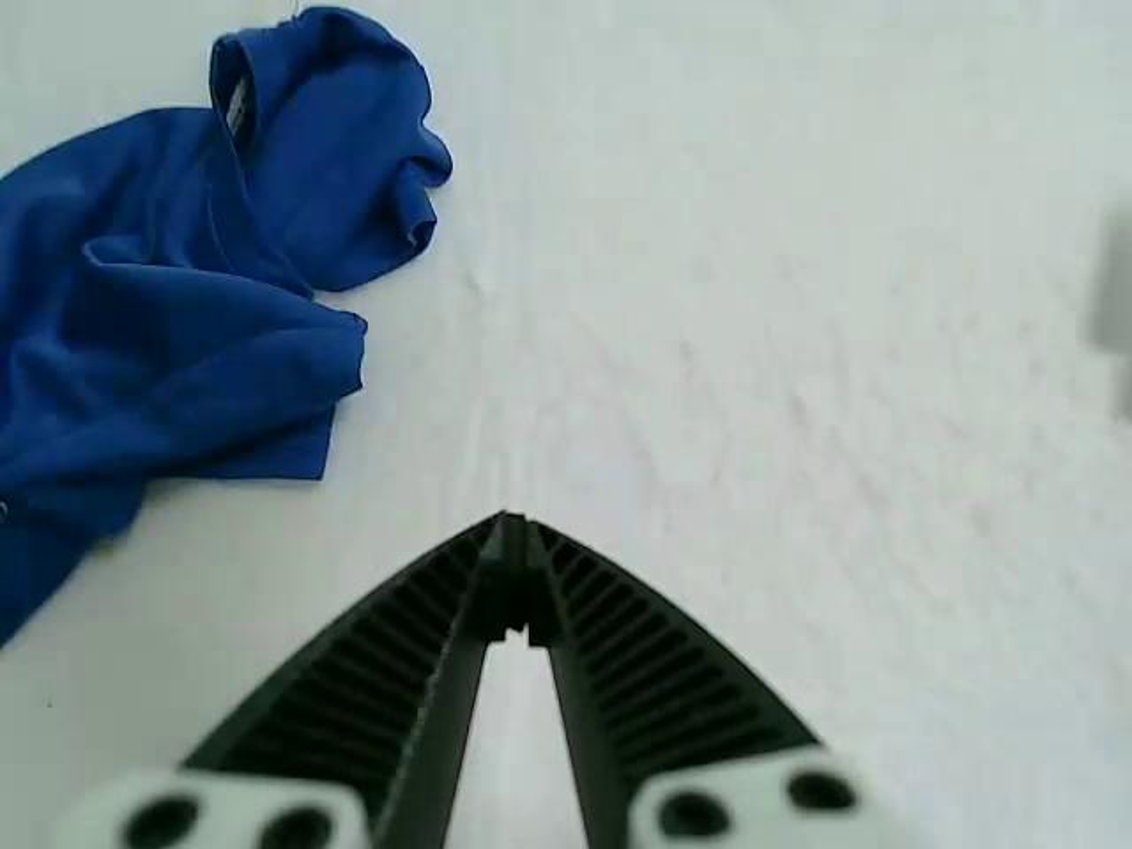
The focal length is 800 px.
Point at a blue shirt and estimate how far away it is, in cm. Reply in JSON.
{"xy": [179, 319], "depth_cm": 27.7}
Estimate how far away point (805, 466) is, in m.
0.276
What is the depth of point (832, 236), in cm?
28.6
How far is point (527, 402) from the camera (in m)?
0.293
